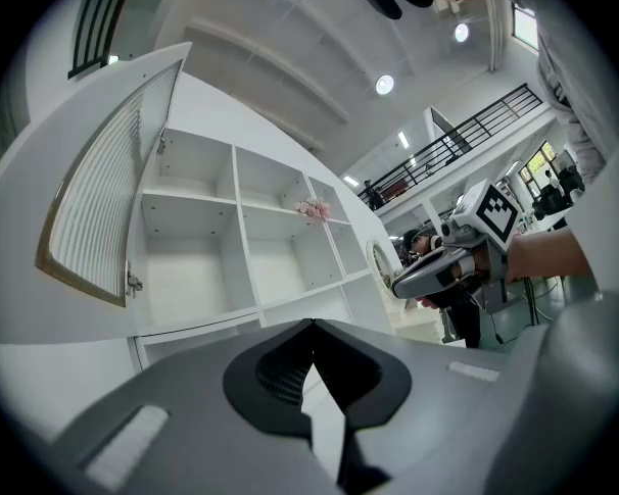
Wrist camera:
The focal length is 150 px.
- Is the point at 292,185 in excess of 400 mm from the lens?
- Yes
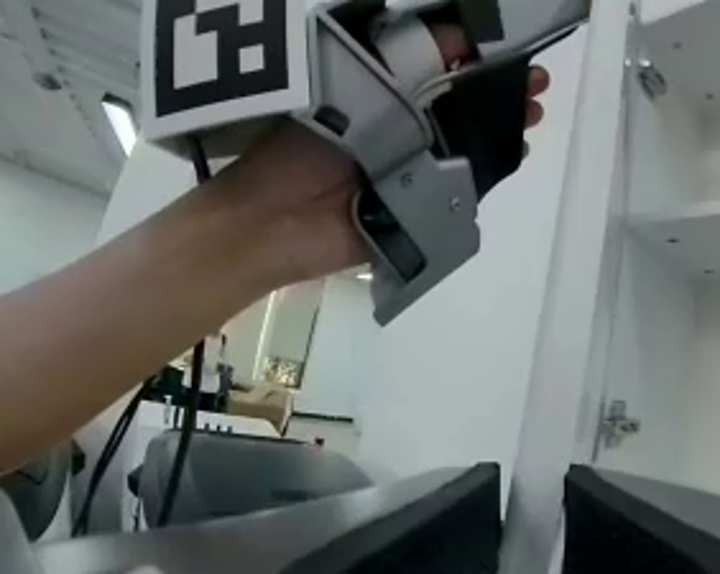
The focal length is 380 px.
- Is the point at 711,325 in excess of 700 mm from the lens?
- No
